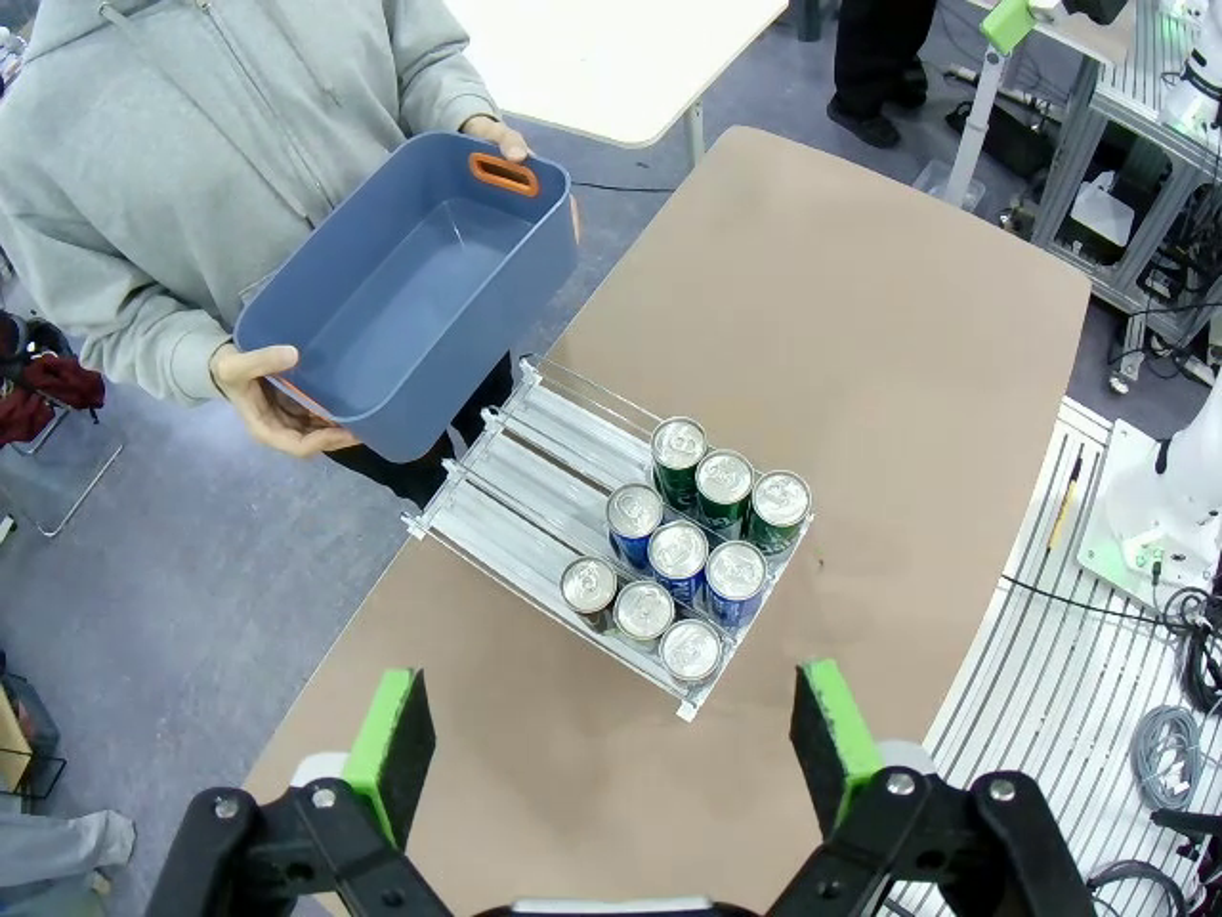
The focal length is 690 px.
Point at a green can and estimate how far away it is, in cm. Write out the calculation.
Pixel: (783, 495)
Endpoints: (751, 510), (806, 517)
Apparent size = √((806 - 751)² + (517 - 510)²) = 55 px
Physical size ≈ 4.9 cm
Depth = focal length · physical size / apparent size = 690 · 4.9 / 55 = 61.5 cm
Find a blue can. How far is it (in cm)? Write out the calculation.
Pixel: (676, 545)
Endpoints: (648, 558), (703, 566)
Apparent size = √((703 - 648)² + (566 - 558)²) = 56 px
Physical size ≈ 4.7 cm
Depth = focal length · physical size / apparent size = 690 · 4.7 / 56 = 57.9 cm
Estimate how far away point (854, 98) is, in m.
1.973
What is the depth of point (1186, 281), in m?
1.496
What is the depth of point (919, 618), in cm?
65.9
